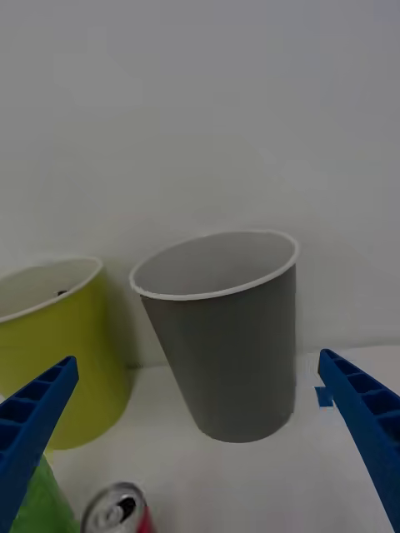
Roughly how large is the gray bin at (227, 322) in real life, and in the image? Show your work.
True size ≈ 28.2 cm
Edge pixels: (214, 234), (214, 437)
Apparent size = 437 - 234 = 203 px
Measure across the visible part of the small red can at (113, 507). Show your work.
True size ≈ 5.0 cm
Edge pixels: (87, 507), (147, 507)
Apparent size = 147 - 87 = 60 px
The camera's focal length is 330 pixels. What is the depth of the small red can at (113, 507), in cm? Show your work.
Depth = focal length × true size / apparent size = 330 × 5.0 / 60 = 27.5 cm
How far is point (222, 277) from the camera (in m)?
0.501
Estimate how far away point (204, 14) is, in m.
0.388
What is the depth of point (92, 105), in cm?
44.0
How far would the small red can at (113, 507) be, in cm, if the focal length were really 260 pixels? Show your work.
Depth = focal length × true size / apparent size = 260 × 5.0 / 60 = 21.7 cm
